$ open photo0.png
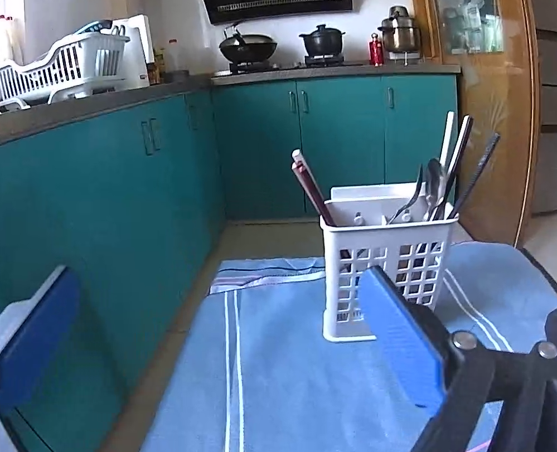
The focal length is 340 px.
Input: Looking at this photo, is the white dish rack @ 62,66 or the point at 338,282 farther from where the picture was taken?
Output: white dish rack @ 62,66
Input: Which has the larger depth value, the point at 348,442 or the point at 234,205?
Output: point at 234,205
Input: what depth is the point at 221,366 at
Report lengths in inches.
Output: 14.8
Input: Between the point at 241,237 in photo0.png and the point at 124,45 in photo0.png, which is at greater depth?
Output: point at 241,237 in photo0.png
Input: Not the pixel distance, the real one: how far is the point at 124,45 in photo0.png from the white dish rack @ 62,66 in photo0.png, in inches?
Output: 9.1
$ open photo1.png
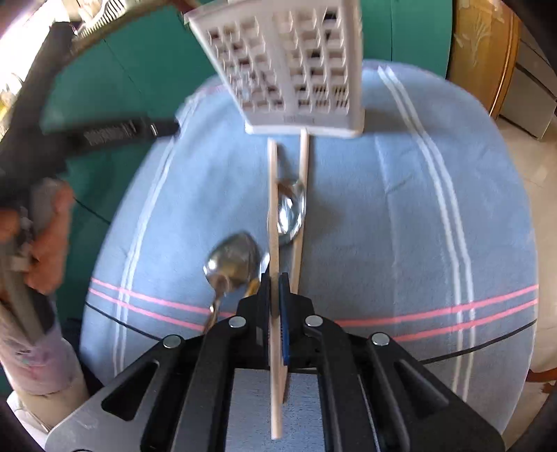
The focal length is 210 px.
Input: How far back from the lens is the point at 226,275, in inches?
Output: 6.2
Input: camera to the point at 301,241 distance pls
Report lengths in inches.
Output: 6.5
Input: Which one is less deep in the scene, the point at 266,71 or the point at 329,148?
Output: point at 266,71
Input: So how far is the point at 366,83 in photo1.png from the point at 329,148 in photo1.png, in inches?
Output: 5.6
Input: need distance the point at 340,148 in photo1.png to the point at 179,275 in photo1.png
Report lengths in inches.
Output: 7.8
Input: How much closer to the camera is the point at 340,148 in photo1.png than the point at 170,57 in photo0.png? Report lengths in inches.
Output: 55.8
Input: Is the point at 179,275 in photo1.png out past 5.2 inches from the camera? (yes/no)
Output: Yes.
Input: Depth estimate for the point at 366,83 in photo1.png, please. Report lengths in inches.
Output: 9.0
